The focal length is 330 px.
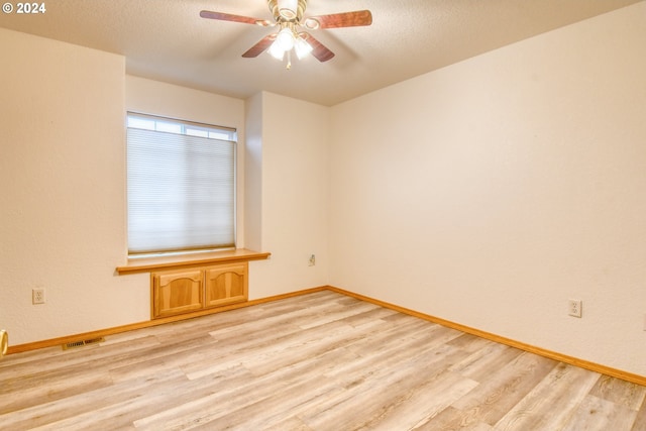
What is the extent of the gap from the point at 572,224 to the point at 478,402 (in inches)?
56.6

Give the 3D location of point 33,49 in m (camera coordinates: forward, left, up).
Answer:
(2.61, 2.27, 1.30)

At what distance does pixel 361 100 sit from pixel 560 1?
7.10ft

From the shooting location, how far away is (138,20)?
2367 mm

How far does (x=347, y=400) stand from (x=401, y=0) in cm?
249

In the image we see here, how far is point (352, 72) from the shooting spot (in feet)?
10.7

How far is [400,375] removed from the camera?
2273mm

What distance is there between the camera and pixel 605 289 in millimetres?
2275

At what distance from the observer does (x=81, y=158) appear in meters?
2.83

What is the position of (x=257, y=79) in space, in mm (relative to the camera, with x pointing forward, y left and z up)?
(3469, 679, 1420)

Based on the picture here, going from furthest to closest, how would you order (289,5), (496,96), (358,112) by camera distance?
1. (358,112)
2. (496,96)
3. (289,5)

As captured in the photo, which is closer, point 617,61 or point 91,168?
point 617,61

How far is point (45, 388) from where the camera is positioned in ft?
6.82

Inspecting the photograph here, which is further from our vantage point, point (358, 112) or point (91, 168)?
point (358, 112)

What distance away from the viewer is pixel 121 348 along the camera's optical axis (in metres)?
2.65

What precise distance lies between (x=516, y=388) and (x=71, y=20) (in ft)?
12.9

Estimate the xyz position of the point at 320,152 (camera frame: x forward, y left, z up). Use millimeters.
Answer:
(4441, 34, 835)

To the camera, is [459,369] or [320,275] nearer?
[459,369]

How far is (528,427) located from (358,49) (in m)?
2.81

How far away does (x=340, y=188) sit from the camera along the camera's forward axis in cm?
435

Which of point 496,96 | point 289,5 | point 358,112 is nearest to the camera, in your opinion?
point 289,5

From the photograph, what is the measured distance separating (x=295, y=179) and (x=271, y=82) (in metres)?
1.18

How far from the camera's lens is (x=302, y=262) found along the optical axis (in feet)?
14.1
